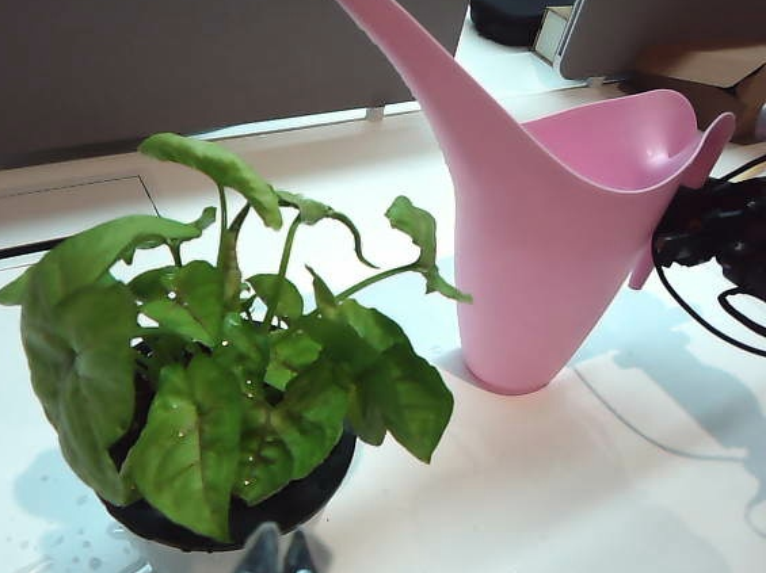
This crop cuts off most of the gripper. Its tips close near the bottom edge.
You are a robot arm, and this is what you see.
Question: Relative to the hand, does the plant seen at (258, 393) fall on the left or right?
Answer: left

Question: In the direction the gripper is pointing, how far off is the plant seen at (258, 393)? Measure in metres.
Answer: 0.119 metres

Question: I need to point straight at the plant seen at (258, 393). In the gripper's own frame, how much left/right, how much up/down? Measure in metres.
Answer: 0.024 metres to the left, 0.060 metres down

